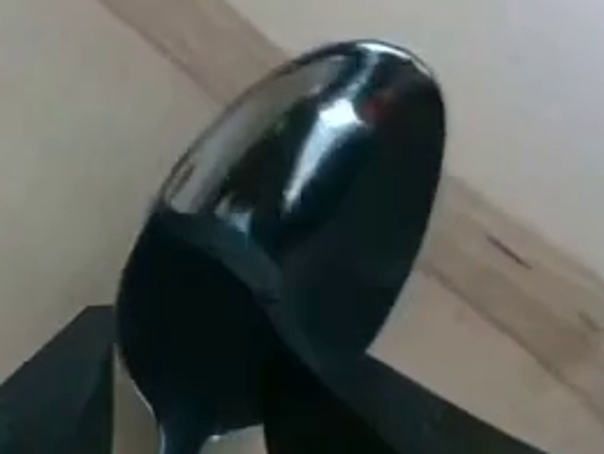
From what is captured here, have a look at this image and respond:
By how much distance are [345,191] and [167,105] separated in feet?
0.099

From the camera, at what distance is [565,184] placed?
0.115 meters

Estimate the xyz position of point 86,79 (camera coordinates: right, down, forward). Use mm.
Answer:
(-30, -21, 103)

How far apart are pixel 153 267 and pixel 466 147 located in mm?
48

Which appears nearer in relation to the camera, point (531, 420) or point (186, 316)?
point (186, 316)

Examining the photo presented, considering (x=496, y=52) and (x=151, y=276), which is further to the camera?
(x=496, y=52)

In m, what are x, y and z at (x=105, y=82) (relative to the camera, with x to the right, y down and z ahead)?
(-0.028, -0.021, 0.103)

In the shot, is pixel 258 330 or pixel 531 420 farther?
pixel 531 420

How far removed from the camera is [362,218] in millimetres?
94

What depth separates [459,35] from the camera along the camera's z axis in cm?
11.2

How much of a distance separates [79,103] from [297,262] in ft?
0.128

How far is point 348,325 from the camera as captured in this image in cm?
9.8

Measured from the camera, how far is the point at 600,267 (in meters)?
0.116

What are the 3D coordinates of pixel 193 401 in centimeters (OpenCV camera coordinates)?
(-1.4, 2.2, 9.5)

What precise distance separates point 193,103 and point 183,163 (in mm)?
17

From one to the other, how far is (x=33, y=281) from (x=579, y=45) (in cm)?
8.3

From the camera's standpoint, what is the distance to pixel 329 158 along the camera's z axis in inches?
3.52

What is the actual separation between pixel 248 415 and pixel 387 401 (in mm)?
24

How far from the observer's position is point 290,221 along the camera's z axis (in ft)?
0.293

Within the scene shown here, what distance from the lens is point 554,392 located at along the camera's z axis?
11.6 cm

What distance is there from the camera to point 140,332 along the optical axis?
0.093 metres
